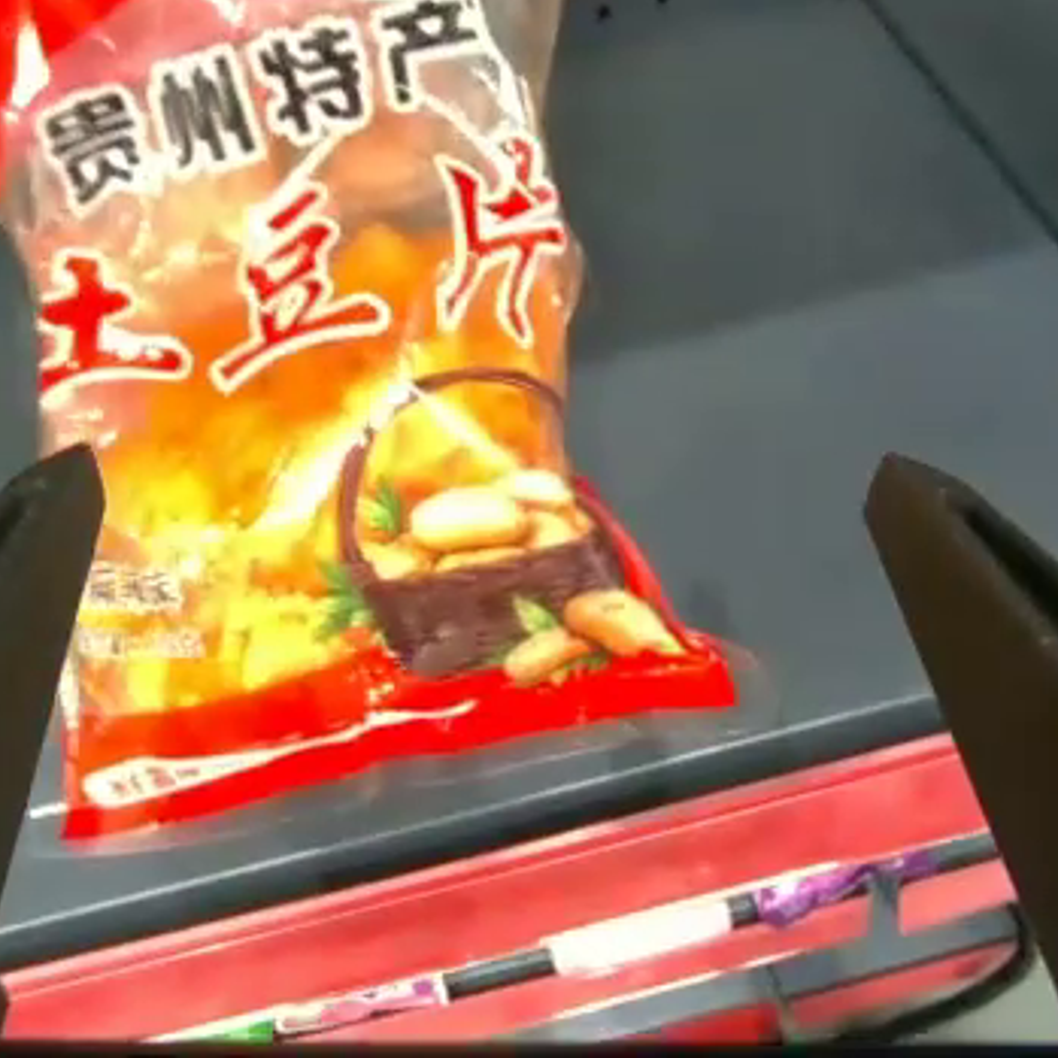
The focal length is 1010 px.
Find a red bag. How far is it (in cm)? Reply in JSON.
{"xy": [328, 422], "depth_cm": 24.3}
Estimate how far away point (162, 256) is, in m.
0.258
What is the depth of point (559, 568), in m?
0.245
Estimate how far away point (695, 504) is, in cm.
30.4
